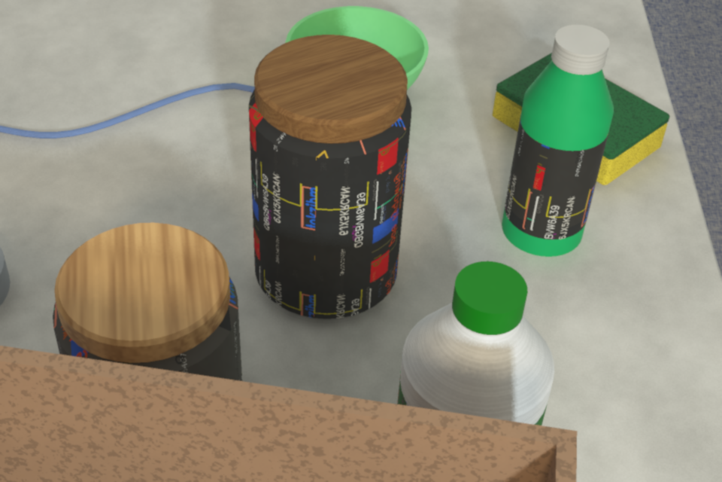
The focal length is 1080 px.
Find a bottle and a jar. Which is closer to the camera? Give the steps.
Bottle: at (479, 352), depth ≈ 44.9 cm
Jar: at (328, 173), depth ≈ 55.1 cm
Depths: 44.9 < 55.1
Closer: bottle
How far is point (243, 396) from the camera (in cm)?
37.9
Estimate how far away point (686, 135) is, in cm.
229.6
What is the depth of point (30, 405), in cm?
40.2
